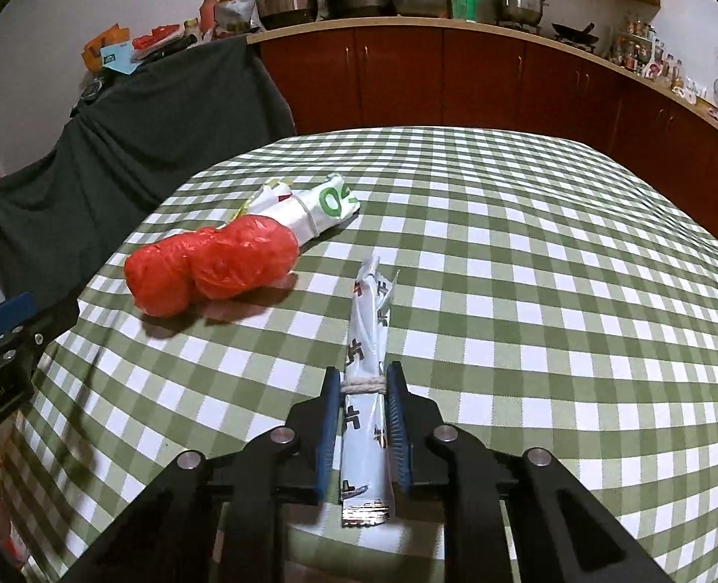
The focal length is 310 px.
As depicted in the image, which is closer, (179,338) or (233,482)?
(233,482)

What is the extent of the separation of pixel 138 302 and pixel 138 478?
0.09m

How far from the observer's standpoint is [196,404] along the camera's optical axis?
12.7 cm

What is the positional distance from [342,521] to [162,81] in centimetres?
142.6

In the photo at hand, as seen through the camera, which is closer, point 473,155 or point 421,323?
point 421,323

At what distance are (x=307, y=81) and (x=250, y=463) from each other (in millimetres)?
1257

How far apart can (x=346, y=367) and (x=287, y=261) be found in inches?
2.44

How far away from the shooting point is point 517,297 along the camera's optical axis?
0.506ft

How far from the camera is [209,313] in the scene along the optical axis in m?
0.16

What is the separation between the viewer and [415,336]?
0.474 feet

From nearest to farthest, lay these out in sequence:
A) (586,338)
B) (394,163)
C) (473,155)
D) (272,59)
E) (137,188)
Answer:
(586,338)
(394,163)
(473,155)
(272,59)
(137,188)

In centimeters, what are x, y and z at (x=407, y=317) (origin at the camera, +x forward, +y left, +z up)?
(15.3, -2.4, -1.3)

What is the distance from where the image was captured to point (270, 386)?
132 millimetres

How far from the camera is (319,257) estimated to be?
186 millimetres

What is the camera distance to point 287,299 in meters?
0.17

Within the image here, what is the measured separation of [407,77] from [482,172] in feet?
3.34

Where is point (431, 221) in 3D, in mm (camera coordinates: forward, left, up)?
(198, -48, 46)

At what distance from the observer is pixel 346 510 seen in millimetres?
89

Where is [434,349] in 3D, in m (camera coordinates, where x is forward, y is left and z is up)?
(0.139, -0.035, -0.027)

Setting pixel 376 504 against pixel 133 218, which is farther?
pixel 133 218

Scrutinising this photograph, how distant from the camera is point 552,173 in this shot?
0.932ft

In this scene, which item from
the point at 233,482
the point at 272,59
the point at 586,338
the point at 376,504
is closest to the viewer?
the point at 233,482

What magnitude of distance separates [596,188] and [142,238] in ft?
1.57
